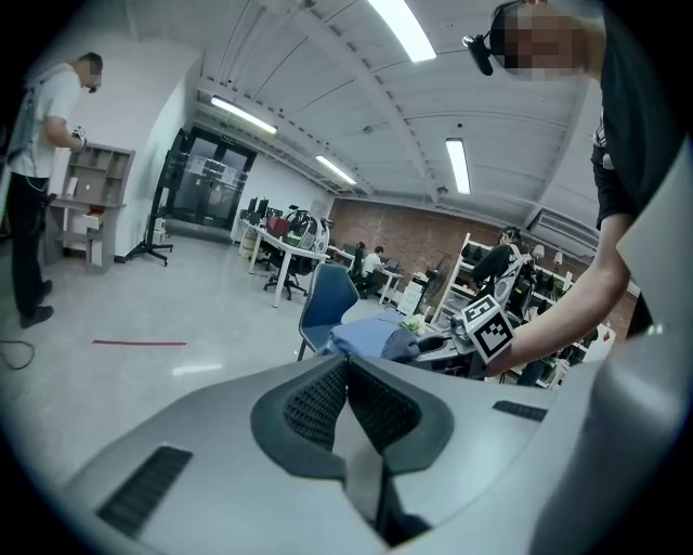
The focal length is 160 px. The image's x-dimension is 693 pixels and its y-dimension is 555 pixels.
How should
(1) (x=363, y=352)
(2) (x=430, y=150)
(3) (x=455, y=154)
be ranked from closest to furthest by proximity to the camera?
(1) (x=363, y=352)
(3) (x=455, y=154)
(2) (x=430, y=150)

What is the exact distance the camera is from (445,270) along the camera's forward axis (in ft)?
8.59

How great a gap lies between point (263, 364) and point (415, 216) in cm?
438.2

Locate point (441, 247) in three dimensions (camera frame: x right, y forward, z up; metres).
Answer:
(2.259, 3.513, 0.659)

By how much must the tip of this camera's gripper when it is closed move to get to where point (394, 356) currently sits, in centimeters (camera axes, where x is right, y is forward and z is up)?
(7.0, 12.9, -7.4)

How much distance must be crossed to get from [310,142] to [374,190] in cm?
240.8

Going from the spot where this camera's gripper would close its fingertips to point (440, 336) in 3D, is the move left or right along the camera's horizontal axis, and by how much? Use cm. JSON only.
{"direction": "right", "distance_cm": 17.4}

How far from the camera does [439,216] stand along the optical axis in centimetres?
357.3

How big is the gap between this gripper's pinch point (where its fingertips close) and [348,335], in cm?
52.6

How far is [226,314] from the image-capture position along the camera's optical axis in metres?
1.37

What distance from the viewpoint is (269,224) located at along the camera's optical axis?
7.213ft

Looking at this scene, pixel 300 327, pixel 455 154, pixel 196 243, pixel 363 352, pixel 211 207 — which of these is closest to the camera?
pixel 363 352

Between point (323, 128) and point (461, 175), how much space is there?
100.28 inches

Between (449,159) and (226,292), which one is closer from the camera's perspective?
(226,292)

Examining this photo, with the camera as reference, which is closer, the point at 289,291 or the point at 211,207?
the point at 289,291

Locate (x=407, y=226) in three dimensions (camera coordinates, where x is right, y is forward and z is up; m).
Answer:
(1.644, 4.064, 1.307)

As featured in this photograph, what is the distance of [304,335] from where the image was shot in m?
0.89

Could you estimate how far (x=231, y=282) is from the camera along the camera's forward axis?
6.678 feet

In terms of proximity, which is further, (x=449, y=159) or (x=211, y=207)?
(x=211, y=207)

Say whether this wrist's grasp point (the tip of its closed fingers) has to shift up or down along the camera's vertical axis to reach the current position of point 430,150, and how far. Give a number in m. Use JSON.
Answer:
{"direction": "up", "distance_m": 2.093}

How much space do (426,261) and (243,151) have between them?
5626 mm

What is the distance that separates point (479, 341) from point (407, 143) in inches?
110.92

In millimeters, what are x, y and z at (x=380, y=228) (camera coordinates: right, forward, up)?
(1019, 4553, 1365)

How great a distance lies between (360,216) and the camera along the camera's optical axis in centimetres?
500.8

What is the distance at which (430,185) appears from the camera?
2910mm

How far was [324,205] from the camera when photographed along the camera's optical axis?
547.4 centimetres

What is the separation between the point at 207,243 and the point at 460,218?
19.747 feet
